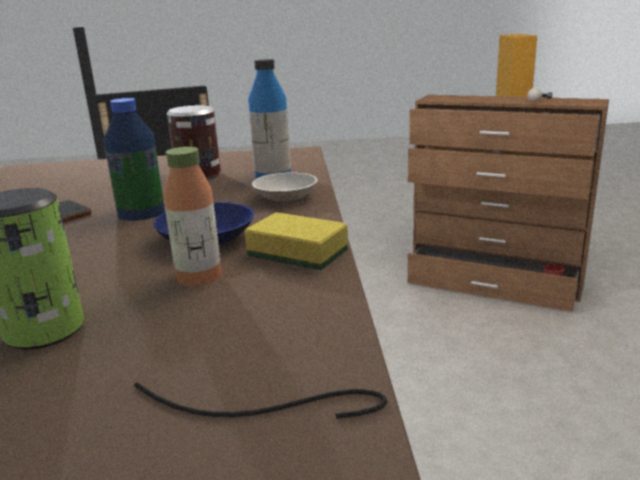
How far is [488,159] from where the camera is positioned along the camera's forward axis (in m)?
2.130

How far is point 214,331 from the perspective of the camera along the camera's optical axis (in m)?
0.498

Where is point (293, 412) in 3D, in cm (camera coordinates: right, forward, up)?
(-1.8, 39.4, -11.6)

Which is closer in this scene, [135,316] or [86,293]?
[135,316]

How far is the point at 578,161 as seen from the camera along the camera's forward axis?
1.991m

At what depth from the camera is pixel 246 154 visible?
43.20 inches

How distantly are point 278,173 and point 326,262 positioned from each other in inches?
11.69

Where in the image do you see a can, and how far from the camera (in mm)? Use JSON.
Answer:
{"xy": [35, 272], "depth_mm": 461}

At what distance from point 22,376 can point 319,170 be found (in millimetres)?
608

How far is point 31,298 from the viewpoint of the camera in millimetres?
465

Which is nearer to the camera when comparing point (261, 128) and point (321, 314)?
point (321, 314)

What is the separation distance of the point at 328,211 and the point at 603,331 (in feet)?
5.529

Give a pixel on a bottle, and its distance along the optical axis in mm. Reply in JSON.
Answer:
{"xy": [133, 164], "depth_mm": 747}

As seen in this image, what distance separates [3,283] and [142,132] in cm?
33.8

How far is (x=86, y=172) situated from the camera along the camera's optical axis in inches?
40.41

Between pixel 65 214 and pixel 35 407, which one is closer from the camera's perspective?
pixel 35 407

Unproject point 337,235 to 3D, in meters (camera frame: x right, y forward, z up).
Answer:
(0.019, 0.621, 0.005)

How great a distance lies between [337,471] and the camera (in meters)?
0.342

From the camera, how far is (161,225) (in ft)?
2.272
